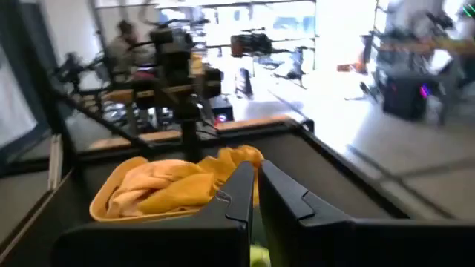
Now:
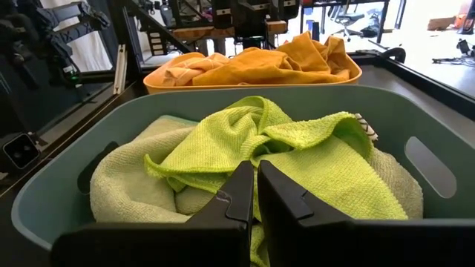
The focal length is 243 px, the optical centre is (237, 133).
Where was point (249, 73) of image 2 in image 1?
[187, 202]
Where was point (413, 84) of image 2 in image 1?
[324, 156]
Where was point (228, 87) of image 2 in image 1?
[170, 216]
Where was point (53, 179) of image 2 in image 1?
out of view
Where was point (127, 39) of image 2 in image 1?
[62, 129]
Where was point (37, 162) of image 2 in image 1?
out of view
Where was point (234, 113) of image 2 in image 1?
hidden
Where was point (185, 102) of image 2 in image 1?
hidden
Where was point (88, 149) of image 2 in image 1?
out of view
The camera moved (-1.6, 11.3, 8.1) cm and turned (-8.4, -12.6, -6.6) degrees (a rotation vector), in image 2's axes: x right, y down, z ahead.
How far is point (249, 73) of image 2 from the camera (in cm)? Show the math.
Same point in image 1: (187, 202)
Lens distortion: small
With the camera's turn undone = (187, 202) rotated by (8.4, 12.6, 6.6) degrees = (237, 161)
Parallax in y = 161 - 73 = 88 px
Pixels from centre = 161 - 133 = 28 px
Depth = (focal length × move down - pixels from centre × move ahead) / parallax = (243 × 11.3 - 28 × 8.1) / 88 = (2745.9 - 226.8) / 88 = 2519.1 / 88 = 28.6 cm
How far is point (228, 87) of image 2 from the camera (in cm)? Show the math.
Same point in image 1: (170, 216)
Lens distortion: small
With the camera's turn undone = (170, 216) rotated by (8.4, 12.6, 6.6) degrees = (220, 171)
Parallax in y = 171 - 87 = 84 px
Pixels from centre = 171 - 133 = 38 px
Depth = (focal length × move down - pixels from centre × move ahead) / parallax = (243 × 11.3 - 38 × 8.1) / 84 = (2745.9 - 307.8) / 84 = 2438.1 / 84 = 29.0 cm
